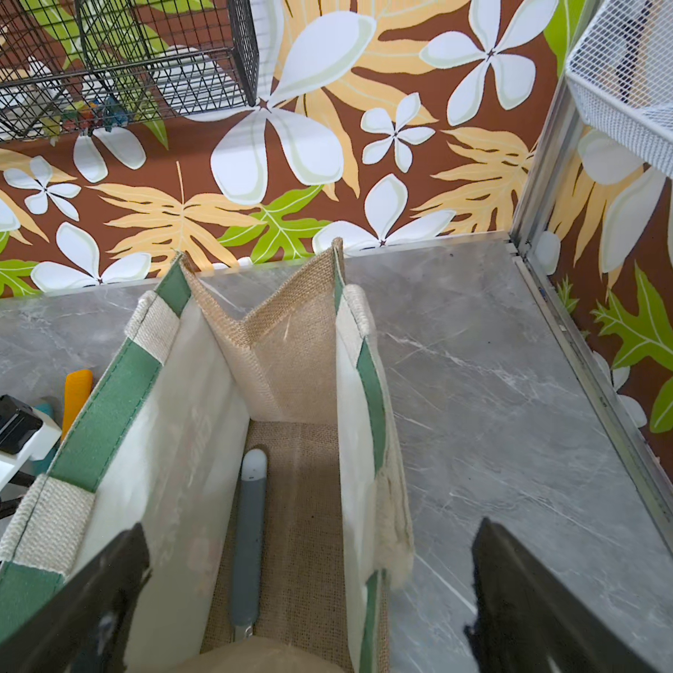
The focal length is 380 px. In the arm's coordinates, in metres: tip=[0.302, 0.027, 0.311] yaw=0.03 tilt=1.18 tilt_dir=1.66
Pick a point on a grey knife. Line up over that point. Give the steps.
Grey knife: at (250, 543)
Where the gripper would land: (352, 647)
Gap right in the image ≈ -0.091 m
Gap up in the image ≈ 0.074 m
Image right, in the arm's axes = (cos(yaw), sin(yaw)) = (cos(0.03), sin(0.03)) = (1.000, 0.030)
Image up, in the arm's axes = (-sin(yaw), cos(yaw)) = (-0.030, 1.000)
Move = gap right × image right + gap up × image up = -0.091 × (1.000, 0.030) + 0.074 × (-0.030, 1.000) = (-0.093, 0.071) m
Target = tip + move = (0.302, 0.027) + (-0.093, 0.071) = (0.209, 0.098) m
Length of the move = √((-0.093)² + 0.071²) = 0.117 m
Lined up before moving (within 0.02 m)? 0.117 ≥ 0.02, so no
